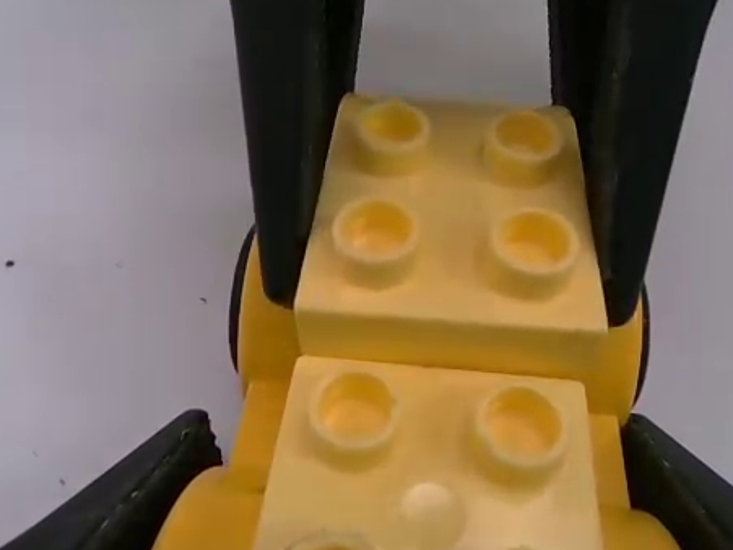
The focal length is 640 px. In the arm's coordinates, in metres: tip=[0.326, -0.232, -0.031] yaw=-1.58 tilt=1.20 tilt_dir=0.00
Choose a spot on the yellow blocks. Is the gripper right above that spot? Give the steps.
Yellow blocks: pixel (455, 280)
Spot straight below the gripper: (407, 449)
Gap right in the image ≈ 0.006 m
Gap up in the image ≈ 0.004 m
Image right, in the arm's axes = (cos(yaw), sin(yaw)) = (cos(-1.58), sin(-1.58)) = (-0.009, -1.000)
Image up, in the arm's axes = (-sin(yaw), cos(yaw)) = (1.000, -0.009)
Move = gap right × image right + gap up × image up = 0.006 × (-0.009, -1.000) + 0.004 × (1.000, -0.009) = (0.004, -0.006) m
New position = tip + move = (0.326, -0.232) + (0.004, -0.006) = (0.330, -0.238) m
Length of the move = √(0.004² + (-0.006)²) = 0.007 m
Lined up (within 0.02 m)? 0.007 < 0.02, so yes
